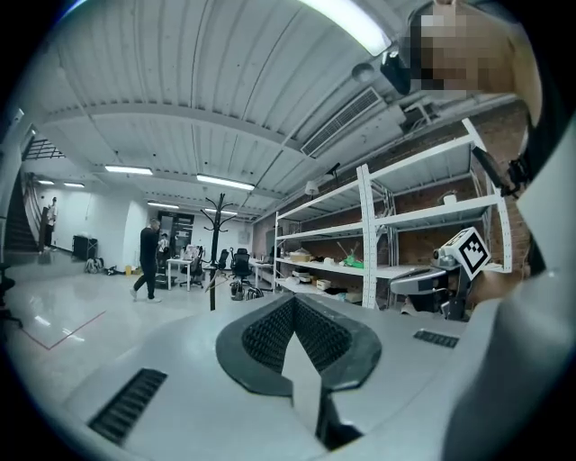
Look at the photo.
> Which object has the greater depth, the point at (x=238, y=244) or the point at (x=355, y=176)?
the point at (x=238, y=244)
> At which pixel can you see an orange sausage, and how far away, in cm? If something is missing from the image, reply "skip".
skip
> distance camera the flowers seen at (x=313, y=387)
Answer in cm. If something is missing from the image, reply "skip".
skip
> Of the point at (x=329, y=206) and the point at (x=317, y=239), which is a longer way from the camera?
the point at (x=317, y=239)
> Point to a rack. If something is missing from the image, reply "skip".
(x=214, y=257)
